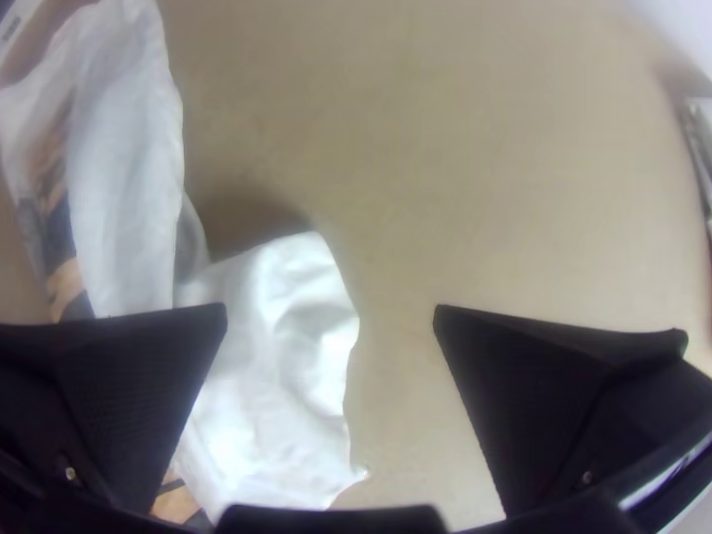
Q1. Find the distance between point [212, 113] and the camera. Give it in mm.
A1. Approximately 218 millimeters.

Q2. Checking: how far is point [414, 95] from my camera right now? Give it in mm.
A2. It's 206 millimeters away.

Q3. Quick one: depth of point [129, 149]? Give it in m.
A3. I'd say 0.174 meters.

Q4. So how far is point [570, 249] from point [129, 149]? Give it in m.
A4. The distance is about 0.296 meters.

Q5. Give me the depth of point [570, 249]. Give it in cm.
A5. Somewhere near 19.4 centimeters.

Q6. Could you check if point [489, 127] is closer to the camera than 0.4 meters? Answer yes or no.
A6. yes

